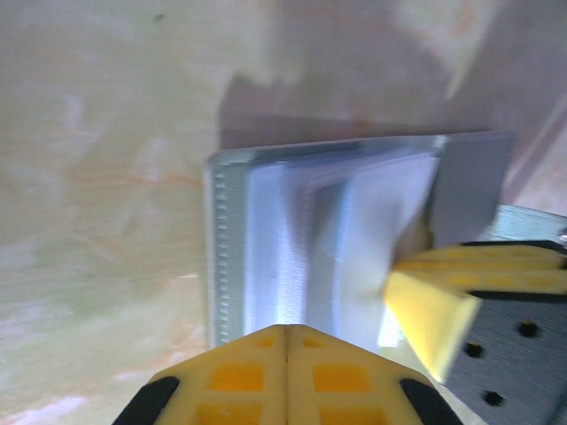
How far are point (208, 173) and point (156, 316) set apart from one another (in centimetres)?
4.6

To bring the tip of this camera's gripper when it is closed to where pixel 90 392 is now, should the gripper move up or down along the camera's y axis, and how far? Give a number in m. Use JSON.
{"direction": "down", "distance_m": 0.023}

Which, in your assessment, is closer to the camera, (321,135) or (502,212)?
(321,135)

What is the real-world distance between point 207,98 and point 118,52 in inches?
0.91

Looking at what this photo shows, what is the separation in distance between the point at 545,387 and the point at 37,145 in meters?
0.15

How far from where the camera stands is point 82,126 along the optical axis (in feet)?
0.26

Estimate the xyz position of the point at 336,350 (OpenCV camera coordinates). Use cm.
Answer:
(1.1, 3.0, 7.5)

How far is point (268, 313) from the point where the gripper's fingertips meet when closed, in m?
0.02

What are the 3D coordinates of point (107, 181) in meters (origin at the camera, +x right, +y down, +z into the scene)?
(-0.044, -0.008, 0.086)

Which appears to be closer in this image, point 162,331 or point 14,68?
point 14,68

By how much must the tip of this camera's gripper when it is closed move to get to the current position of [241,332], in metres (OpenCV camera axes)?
(-0.016, 0.012, 0.026)

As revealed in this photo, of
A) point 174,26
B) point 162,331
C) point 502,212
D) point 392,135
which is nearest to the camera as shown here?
point 174,26

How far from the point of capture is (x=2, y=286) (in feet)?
0.27

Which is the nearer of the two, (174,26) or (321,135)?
(174,26)

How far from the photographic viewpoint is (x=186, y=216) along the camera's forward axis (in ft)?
0.33

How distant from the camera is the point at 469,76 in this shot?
14.7 cm

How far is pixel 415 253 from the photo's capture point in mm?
152

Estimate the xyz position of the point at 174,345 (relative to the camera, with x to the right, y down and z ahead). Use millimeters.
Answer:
(-35, 43, 112)

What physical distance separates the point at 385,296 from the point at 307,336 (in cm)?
7.1

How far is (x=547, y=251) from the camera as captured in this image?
0.14 m

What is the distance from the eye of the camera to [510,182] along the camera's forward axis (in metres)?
0.20

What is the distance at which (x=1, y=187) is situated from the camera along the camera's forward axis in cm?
7.5

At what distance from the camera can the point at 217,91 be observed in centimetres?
9.3

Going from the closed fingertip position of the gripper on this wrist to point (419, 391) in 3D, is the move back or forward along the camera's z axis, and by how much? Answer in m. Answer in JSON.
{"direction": "back", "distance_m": 0.036}

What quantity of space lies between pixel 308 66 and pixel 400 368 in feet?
0.28

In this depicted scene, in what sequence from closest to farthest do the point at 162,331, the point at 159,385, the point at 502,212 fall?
the point at 159,385, the point at 162,331, the point at 502,212

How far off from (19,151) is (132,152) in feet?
0.07
